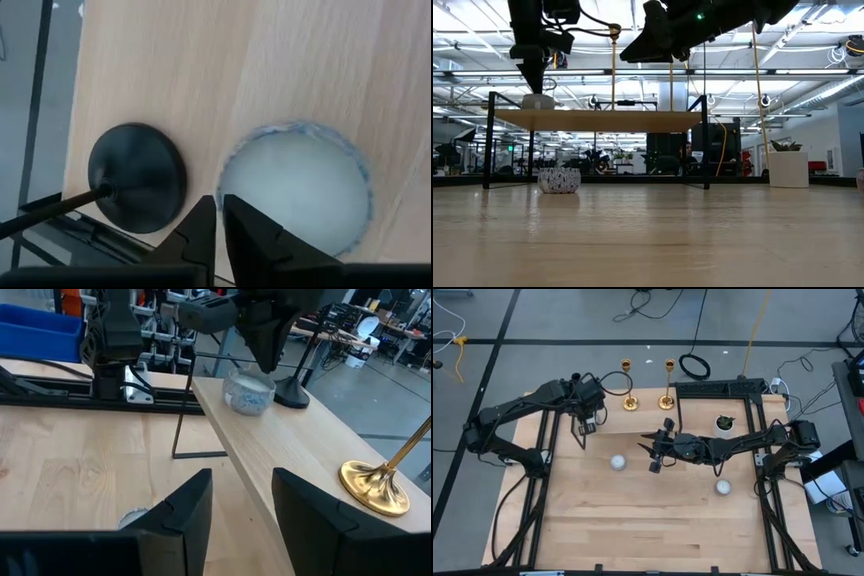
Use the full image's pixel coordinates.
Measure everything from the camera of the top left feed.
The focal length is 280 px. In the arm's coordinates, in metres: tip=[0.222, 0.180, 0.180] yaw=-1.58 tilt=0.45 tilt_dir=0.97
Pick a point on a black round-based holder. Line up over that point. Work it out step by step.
Black round-based holder: pixel (138, 178)
Spot straight below the gripper: (240, 182)
Error right in the picture: about -0.054 m
Error up in the picture: about 0.002 m
Picture right, in the arm's axes = (cos(yaw), sin(yaw)) = (cos(-1.58), sin(-1.58)) = (-0.009, -1.000)
Picture up, in the arm's axes = (-sin(yaw), cos(yaw)) = (1.000, -0.009)
Move = error right * picture right + error up * picture up = -0.054 * (-0.009, -1.000) + 0.002 * (1.000, -0.009) = (0.002, 0.054) m
Target = tip + move = (0.222, 0.180) + (0.002, 0.054) = (0.224, 0.234) m
Distance to move = sqrt(0.002^2 + 0.054^2) = 0.054 m
Already lined up (within 0.02 m)? 0.054 >= 0.02, so no
